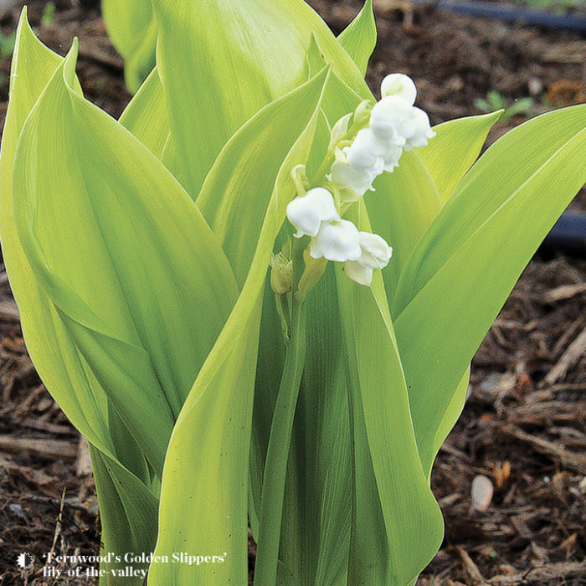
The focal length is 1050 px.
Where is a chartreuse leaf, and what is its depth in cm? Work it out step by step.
Location: (120, 259)
Edge pixels: (50, 81), (161, 466)
Size in pixels = sqrt((161 - 50)^2 + (466 - 81)^2) = 401 px
True size ≈ 11.0 cm
Depth = focal length * true size / size in pixels = 1050 * 11.0 / 401 = 28.8 cm
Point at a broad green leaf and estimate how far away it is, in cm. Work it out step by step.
Location: (224, 403)
Edge pixels: (187, 583), (316, 76)
Size in pixels = sqrt((316 - 187)^2 + (583 - 76)^2) = 523 px
True size ≈ 13.8 cm
Depth = focal length * true size / size in pixels = 1050 * 13.8 / 523 = 27.7 cm
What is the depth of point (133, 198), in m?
0.279
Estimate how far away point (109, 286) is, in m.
0.298
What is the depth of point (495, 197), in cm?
29.6
